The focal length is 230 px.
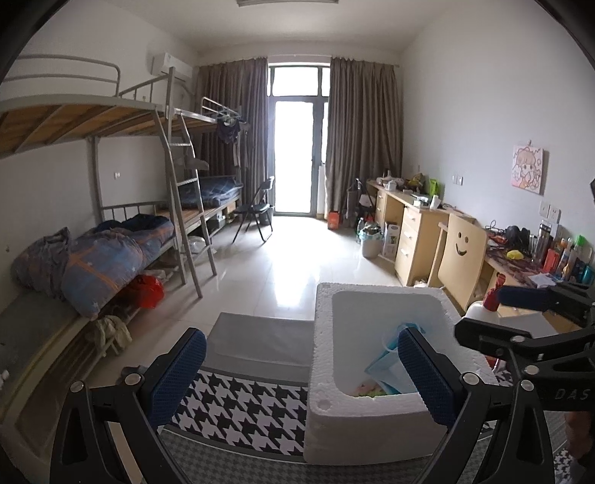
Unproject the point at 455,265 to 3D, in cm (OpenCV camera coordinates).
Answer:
(86.3, 11.0, 106.7)

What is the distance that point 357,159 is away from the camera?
11.103 feet

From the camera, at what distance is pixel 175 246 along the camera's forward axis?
5.641 feet

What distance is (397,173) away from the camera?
3354mm

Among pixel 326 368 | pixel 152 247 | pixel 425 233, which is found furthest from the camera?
pixel 425 233

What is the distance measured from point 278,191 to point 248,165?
2.235ft

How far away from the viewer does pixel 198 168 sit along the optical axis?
1690 mm

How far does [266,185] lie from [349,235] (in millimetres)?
1280

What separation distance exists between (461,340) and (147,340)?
5.375ft

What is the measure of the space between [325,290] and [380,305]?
73 millimetres

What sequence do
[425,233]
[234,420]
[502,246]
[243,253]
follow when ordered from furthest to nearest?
[243,253], [425,233], [502,246], [234,420]

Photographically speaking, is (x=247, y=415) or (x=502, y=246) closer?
(x=247, y=415)

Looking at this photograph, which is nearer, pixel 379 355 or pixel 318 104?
pixel 379 355

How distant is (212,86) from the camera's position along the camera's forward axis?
302.1cm

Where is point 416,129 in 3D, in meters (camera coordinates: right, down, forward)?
(1.603, -1.566, 2.639)

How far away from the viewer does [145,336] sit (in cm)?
122.7

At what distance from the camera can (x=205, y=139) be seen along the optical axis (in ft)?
11.014

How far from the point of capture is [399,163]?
3.307 meters

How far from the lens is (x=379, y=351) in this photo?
279mm

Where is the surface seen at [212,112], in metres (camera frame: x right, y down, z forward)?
(-0.952, -1.475, 2.233)

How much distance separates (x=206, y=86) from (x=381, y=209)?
333.1cm

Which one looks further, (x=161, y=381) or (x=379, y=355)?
(x=379, y=355)

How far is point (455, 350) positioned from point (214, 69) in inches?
170.67
